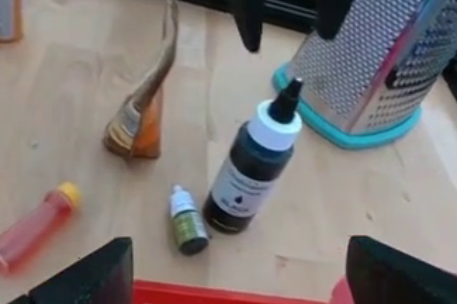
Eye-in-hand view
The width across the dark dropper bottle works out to 32 mm.
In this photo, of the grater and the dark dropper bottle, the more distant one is the grater.
